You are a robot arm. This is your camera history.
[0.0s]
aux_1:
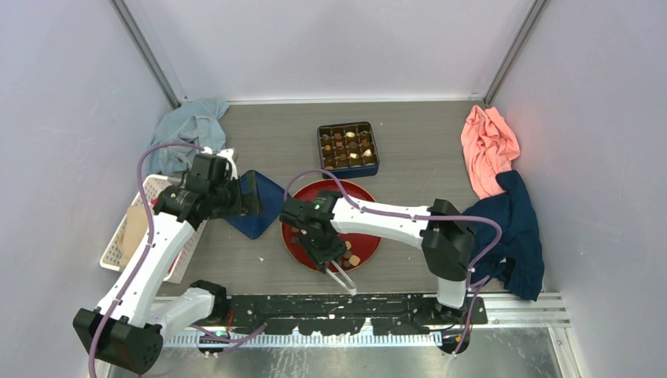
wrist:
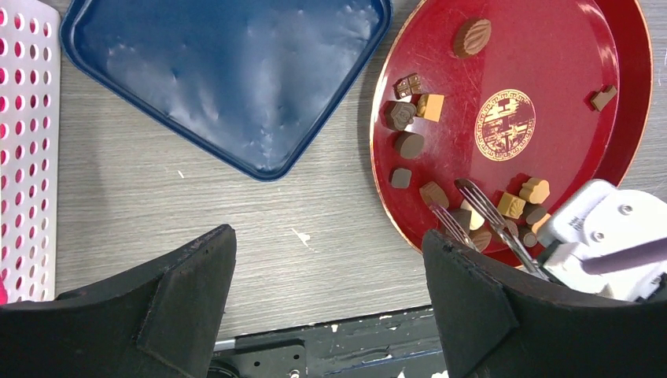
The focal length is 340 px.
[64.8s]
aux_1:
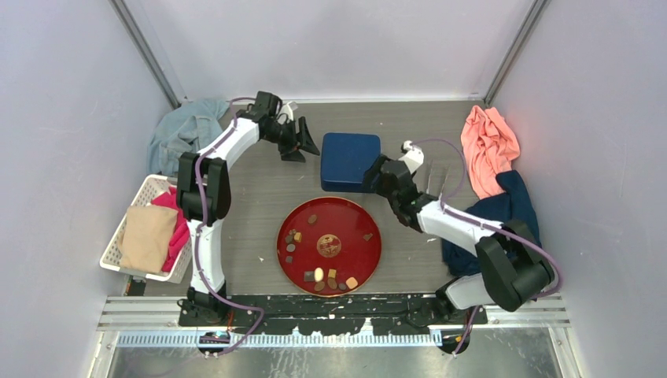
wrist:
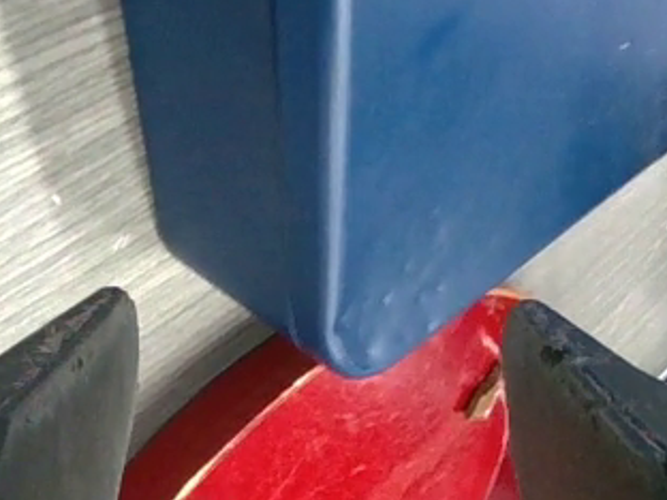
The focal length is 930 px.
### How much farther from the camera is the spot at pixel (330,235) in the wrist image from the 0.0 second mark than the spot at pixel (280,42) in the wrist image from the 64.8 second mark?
16.6 centimetres

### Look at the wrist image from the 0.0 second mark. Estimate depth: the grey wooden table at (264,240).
Around 31.9 centimetres

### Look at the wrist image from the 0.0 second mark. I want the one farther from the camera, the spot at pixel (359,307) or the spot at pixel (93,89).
The spot at pixel (359,307)

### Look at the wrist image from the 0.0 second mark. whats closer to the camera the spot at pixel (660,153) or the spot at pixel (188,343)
The spot at pixel (188,343)

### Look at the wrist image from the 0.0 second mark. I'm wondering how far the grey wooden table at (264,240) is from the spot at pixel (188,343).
Around 22.0 centimetres

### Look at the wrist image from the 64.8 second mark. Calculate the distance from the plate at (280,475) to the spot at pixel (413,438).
Around 8.5 centimetres

